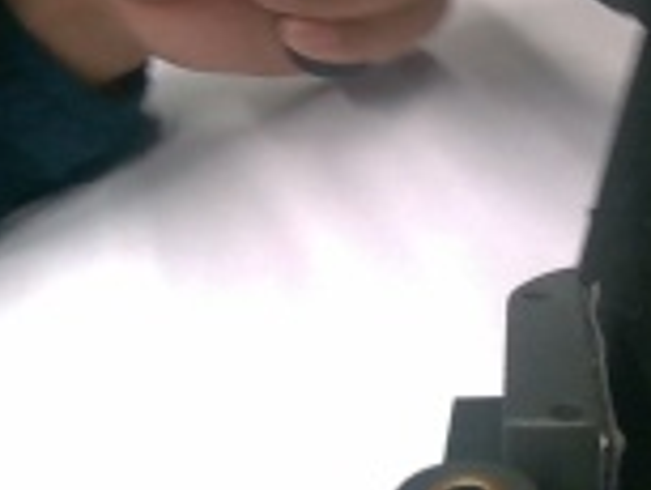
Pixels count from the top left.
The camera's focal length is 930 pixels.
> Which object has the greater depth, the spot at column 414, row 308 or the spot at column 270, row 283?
spot at column 270, row 283
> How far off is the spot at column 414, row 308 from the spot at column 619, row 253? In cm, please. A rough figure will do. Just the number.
11
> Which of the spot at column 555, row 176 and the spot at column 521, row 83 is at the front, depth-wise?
spot at column 555, row 176
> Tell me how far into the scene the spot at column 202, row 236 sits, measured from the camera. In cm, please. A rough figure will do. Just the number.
25
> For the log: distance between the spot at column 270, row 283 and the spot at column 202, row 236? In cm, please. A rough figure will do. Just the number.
4
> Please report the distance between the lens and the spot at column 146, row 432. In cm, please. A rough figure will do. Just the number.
21
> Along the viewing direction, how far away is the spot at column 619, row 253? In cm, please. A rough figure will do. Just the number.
9
